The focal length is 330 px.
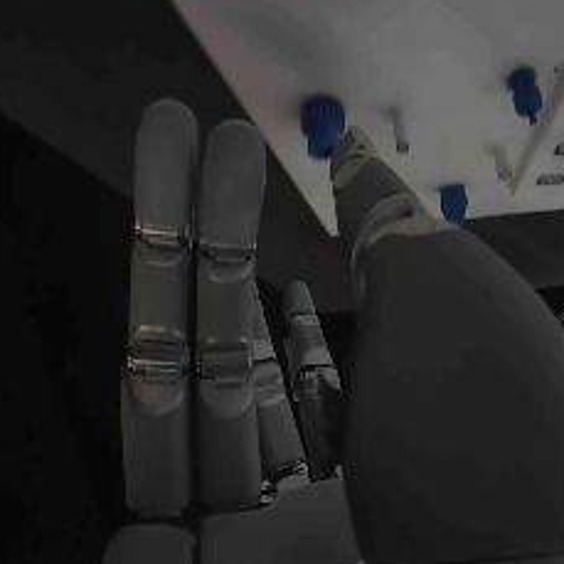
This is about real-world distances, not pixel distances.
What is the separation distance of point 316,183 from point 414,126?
0.079 m

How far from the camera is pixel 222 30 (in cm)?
11.8

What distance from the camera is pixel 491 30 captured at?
0.328 ft

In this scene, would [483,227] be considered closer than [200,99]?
No

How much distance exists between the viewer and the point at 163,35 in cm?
12.5

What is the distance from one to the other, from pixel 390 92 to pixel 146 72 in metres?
0.117

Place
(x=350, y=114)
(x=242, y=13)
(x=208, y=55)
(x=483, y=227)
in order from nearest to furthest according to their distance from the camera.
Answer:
(x=242, y=13) < (x=208, y=55) < (x=350, y=114) < (x=483, y=227)

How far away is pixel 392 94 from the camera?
5.64 inches

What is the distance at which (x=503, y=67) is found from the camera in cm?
11.5

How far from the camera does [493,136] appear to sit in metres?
0.159

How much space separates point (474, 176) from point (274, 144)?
5.45 inches

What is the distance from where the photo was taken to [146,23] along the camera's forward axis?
120mm

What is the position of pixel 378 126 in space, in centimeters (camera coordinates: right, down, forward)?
(5.0, -6.8, 16.7)

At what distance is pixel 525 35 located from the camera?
0.317ft

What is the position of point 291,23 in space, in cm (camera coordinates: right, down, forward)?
(0.0, -7.9, 11.4)

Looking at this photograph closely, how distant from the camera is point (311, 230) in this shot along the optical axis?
31.0cm

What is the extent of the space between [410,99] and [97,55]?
151 mm

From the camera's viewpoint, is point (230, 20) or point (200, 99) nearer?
point (230, 20)

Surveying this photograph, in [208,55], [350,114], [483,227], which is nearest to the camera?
[208,55]

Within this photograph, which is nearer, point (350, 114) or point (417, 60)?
point (417, 60)

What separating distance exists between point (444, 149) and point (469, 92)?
4.6 centimetres

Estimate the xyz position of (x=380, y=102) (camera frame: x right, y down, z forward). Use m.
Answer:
(0.046, -0.072, 0.149)

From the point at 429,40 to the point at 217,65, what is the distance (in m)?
0.090
